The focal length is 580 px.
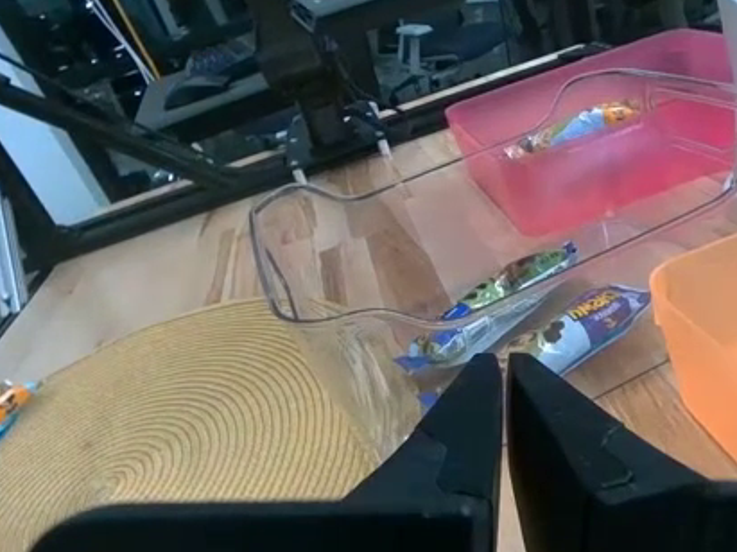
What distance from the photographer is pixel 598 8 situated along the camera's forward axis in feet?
9.772

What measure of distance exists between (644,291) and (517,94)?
0.995ft

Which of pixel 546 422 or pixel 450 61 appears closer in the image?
pixel 546 422

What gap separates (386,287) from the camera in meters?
0.447

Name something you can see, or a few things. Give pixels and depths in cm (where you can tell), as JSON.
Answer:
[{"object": "clear bin", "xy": [529, 307]}, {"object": "pink bin", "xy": [581, 126], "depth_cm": 42.8}]

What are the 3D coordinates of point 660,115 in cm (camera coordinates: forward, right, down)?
(41.2, 21.8, -12.0)

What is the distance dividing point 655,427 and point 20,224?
718mm

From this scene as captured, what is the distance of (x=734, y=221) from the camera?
1.181 ft

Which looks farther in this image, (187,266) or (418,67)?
(418,67)

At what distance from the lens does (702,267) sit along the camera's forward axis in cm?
24.3

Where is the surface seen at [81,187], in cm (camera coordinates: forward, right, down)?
(304.5, -139.9, -43.7)

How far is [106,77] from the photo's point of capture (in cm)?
366.2

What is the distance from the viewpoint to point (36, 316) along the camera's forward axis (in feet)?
2.080

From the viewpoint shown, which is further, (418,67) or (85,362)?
(418,67)

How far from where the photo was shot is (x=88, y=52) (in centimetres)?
359.4

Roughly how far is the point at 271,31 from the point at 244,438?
45.3cm

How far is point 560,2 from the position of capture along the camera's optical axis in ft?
8.640

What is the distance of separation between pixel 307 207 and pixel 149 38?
11.368 feet
